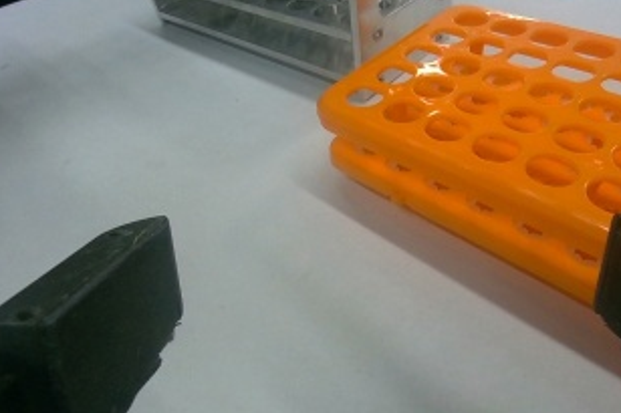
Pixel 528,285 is 0 cm above the work surface.
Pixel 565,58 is 5 cm above the work surface.
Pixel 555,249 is 3 cm above the work surface.
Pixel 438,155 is 5 cm above the work surface.
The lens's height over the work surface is 16 cm.
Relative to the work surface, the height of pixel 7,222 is 0 cm.
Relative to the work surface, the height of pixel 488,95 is 5 cm.
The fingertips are 7 cm off the work surface.
